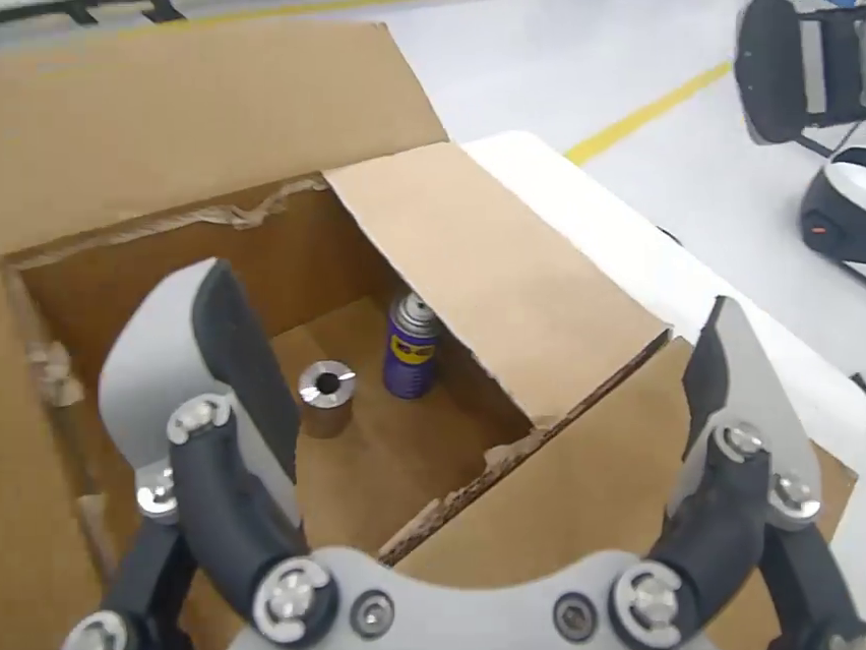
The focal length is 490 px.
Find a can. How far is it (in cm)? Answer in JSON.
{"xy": [412, 325], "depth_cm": 34.2}
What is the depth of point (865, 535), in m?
1.01
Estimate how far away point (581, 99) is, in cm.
225.3
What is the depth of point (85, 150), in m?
0.27
